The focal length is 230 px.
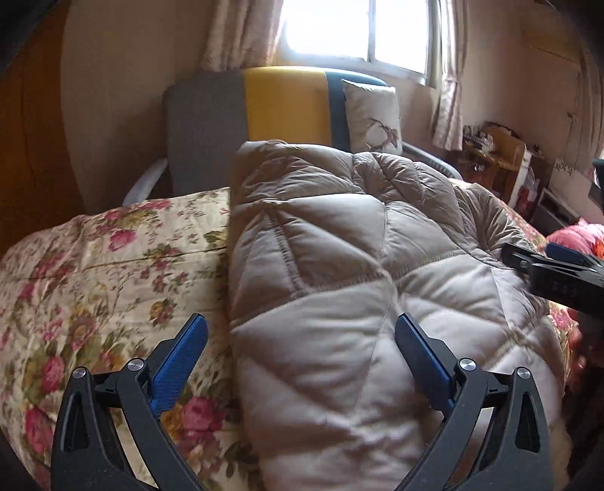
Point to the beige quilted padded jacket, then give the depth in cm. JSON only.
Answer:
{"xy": [339, 264], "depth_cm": 13.1}

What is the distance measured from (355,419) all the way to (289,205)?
0.132 metres

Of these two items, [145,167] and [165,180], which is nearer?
[165,180]

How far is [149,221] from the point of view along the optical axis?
1.192 ft

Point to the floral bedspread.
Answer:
[94,264]

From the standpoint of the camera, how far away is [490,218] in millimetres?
176

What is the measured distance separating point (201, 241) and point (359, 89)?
0.997m

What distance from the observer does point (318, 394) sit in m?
0.087

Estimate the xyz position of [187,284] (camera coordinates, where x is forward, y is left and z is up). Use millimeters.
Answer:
(251, 136, -38)

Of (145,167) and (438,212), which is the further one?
(145,167)

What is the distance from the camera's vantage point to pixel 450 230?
0.528ft

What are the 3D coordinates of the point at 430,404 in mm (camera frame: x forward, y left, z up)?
(68, -51, -61)

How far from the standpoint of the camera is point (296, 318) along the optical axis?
0.113 m

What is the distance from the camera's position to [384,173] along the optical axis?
19.5cm

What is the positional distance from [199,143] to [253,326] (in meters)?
1.010

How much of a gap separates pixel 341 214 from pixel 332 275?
4.5 cm

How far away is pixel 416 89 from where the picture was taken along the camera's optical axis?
1245 mm

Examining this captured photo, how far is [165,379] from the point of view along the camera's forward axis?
0.067m
